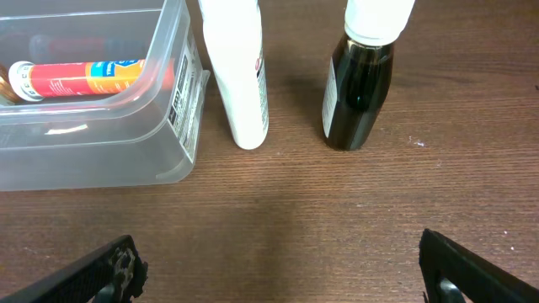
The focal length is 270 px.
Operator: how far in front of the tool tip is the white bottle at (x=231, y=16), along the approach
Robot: approx. 0.07 m
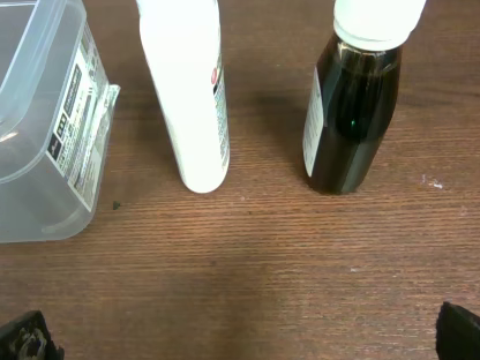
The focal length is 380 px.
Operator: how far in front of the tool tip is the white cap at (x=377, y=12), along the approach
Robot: approx. 0.07 m
